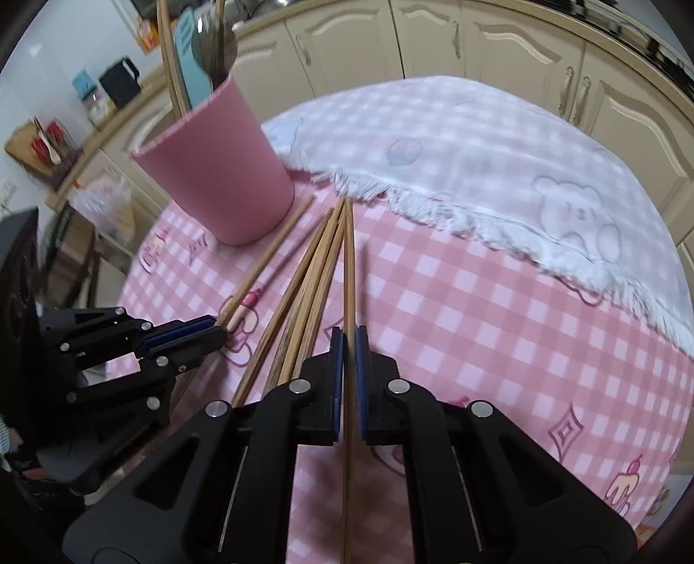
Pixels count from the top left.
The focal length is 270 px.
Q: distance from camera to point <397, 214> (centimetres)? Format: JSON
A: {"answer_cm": 17.3}
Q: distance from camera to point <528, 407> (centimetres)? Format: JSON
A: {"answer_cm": 10.2}
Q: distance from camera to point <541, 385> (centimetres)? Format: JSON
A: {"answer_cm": 10.5}
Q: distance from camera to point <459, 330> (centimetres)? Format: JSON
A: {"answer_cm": 13.2}
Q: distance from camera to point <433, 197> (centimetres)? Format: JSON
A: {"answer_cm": 17.0}
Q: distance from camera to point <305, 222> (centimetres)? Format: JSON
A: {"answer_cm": 19.1}
